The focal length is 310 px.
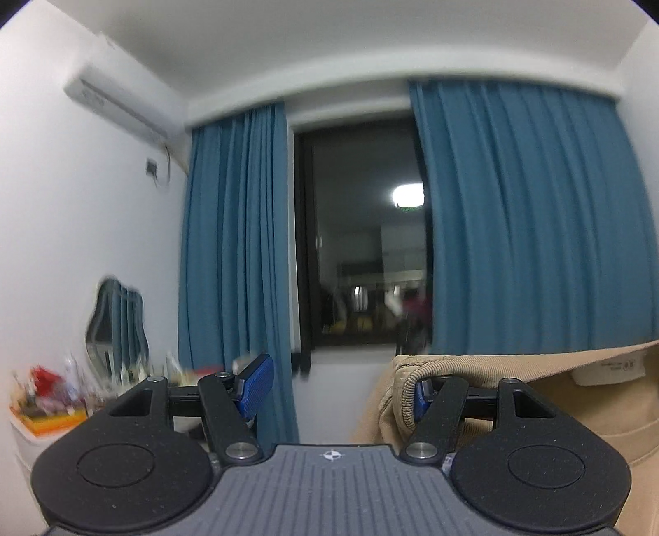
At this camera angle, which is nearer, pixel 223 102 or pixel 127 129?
pixel 127 129

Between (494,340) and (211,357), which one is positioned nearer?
(494,340)

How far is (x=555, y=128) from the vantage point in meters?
1.303

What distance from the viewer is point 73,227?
3.263 feet

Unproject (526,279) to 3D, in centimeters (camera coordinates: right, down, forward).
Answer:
(98.2, -4.1, 134.3)

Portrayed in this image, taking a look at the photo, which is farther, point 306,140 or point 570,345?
point 306,140

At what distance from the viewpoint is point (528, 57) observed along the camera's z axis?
49.45 inches

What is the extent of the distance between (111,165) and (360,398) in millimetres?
1802

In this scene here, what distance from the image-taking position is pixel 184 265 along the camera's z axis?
1.739m

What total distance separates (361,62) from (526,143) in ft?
3.499

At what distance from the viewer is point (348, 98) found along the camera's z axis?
1.668 meters

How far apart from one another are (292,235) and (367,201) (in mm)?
480

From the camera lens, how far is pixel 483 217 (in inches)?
54.84

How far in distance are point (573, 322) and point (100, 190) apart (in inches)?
97.56

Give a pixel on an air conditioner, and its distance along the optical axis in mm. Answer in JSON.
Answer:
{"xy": [120, 103], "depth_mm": 1088}

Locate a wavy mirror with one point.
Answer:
(115, 326)

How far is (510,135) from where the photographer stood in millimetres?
1377

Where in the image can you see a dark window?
(363, 231)

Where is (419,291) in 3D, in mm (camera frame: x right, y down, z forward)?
(467, 21, 1625)

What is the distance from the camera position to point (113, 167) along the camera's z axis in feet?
3.948

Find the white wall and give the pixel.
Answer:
[62, 215]
